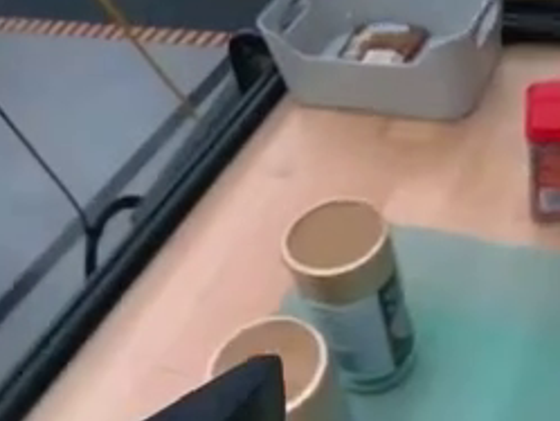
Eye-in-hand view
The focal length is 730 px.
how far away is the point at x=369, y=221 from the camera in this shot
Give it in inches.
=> 15.4
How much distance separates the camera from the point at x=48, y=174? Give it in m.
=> 2.257
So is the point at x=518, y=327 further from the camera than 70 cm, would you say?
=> nope
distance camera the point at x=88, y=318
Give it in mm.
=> 545
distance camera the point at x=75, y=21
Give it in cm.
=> 301.7
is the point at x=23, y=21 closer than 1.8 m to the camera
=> nope
